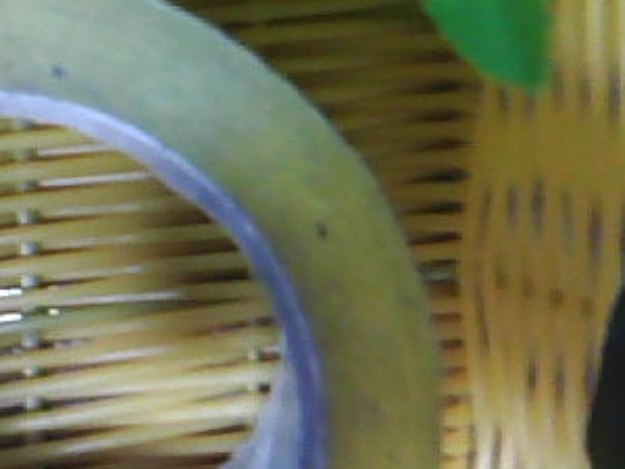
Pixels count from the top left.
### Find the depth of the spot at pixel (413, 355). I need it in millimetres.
125 mm

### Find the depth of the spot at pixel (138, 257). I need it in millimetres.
172 mm

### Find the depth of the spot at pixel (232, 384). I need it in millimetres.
178 mm

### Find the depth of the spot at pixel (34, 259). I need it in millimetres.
171 mm

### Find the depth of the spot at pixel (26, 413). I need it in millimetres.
176 mm

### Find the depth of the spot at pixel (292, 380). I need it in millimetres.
128 mm

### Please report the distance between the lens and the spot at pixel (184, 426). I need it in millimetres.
179 mm

